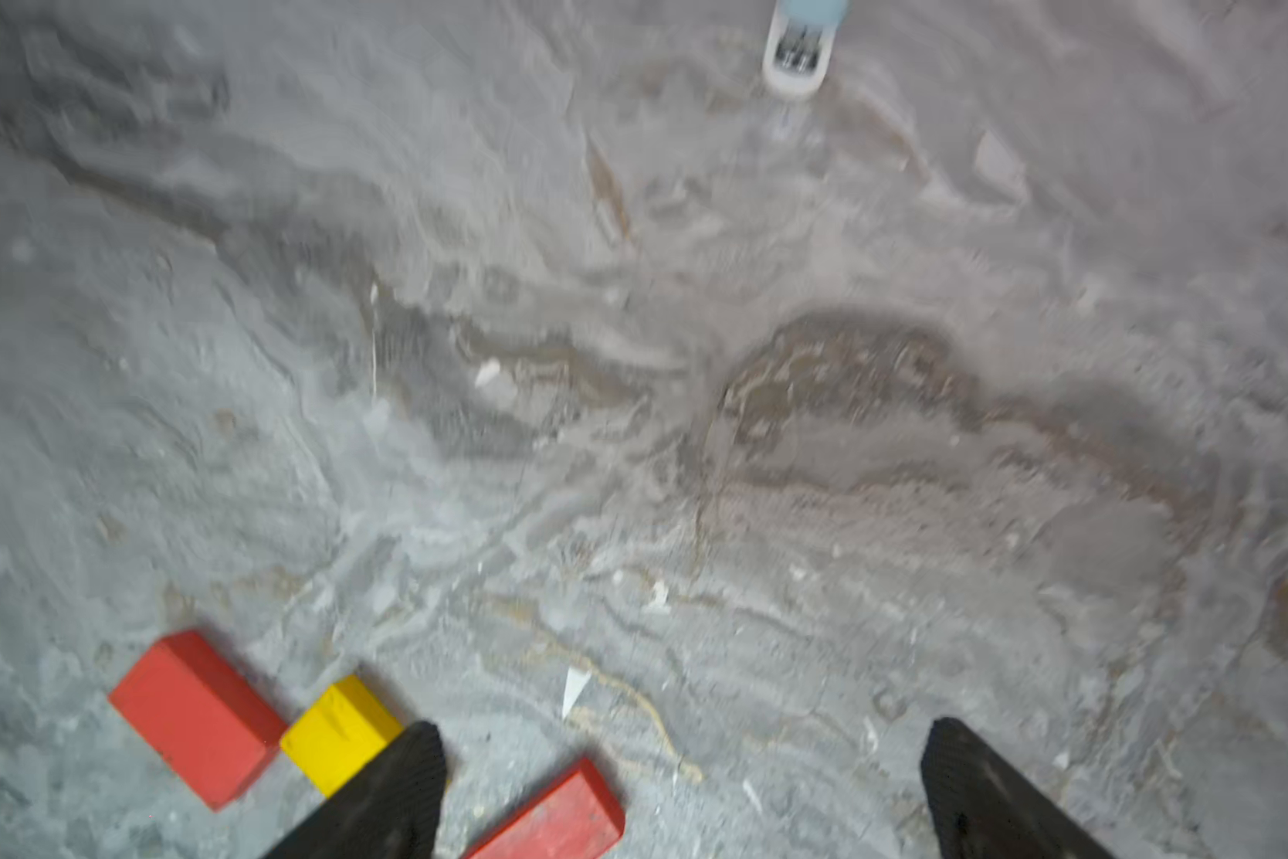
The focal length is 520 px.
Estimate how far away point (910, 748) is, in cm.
21.7
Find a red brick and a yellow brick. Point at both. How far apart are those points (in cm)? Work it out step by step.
Red brick: at (184, 700), depth ~ 20.0 cm
Yellow brick: at (344, 728), depth ~ 20.0 cm
Difference in the image plane ~ 6.3 cm
Depth difference = 20.0 - 20.0 = 0.0 cm
Total distance = sqrt(difference in the image plane**2 + depth difference**2) = sqrt(6.3**2 + 0.0**2) = 6.3 cm
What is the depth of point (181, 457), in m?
0.224
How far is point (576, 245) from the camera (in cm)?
23.8
